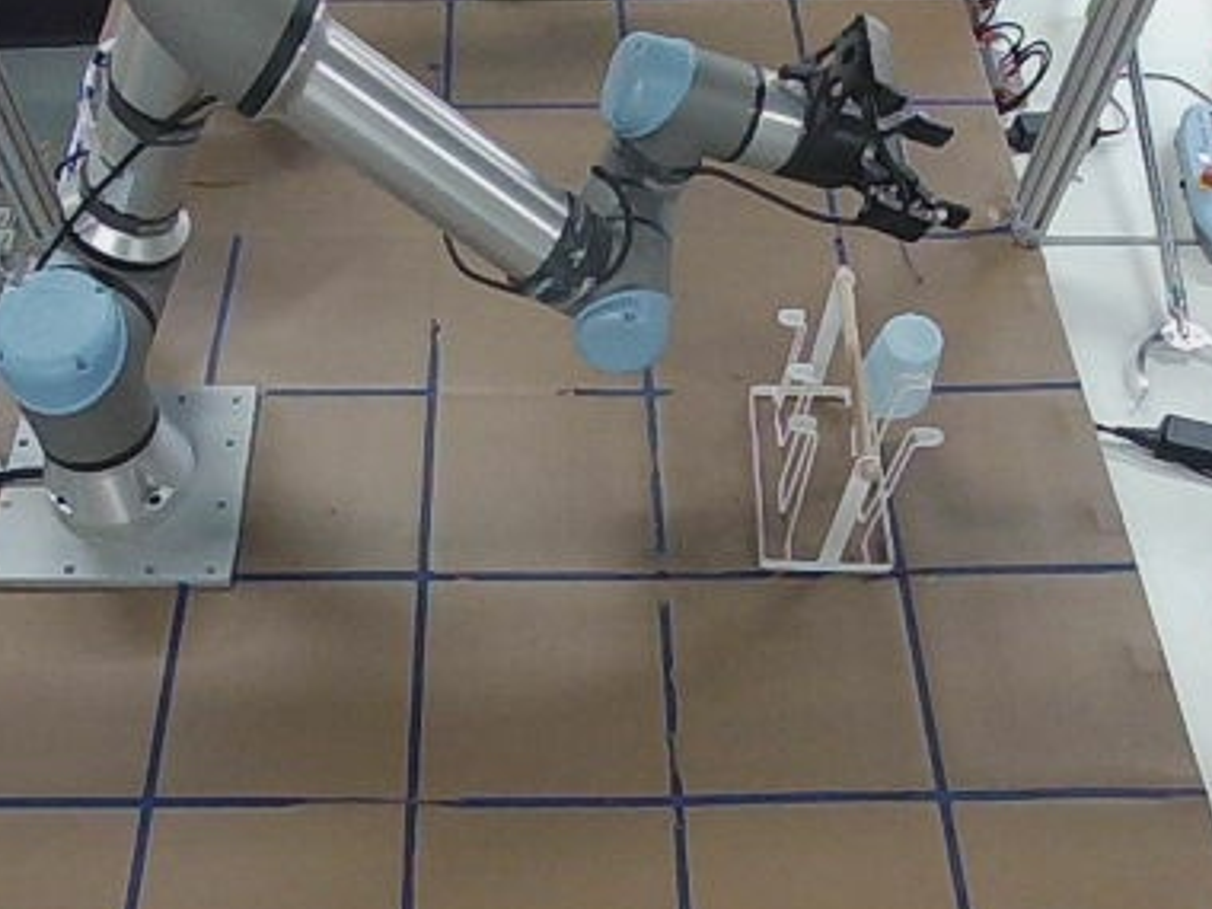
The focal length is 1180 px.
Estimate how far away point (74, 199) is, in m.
1.059
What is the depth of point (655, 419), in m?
1.274
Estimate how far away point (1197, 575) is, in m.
1.260
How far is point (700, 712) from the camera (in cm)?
110.3
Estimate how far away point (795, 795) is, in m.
1.061
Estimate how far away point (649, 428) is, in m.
1.269
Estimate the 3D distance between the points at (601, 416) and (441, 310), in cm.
23.9
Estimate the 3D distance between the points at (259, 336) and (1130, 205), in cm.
113.3
